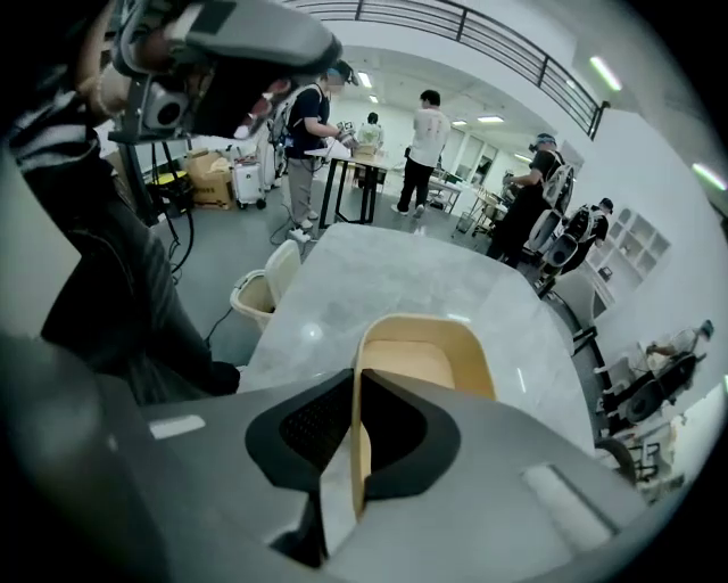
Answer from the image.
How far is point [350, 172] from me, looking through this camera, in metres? 3.35 m
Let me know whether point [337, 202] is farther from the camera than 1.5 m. yes
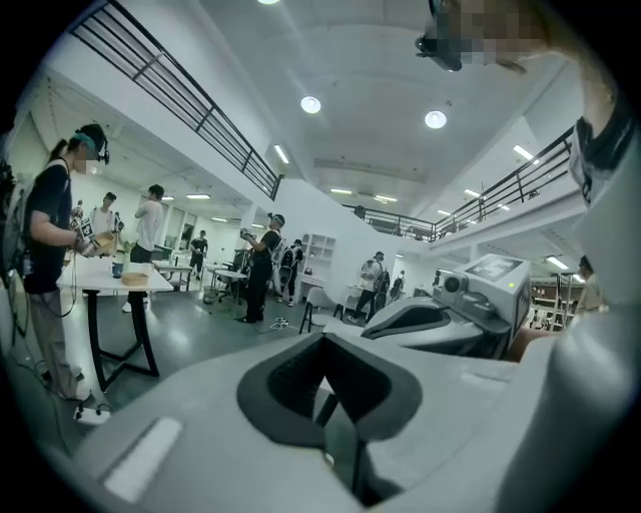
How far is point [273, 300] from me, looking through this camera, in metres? 3.42 m
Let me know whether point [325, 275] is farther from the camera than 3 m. yes
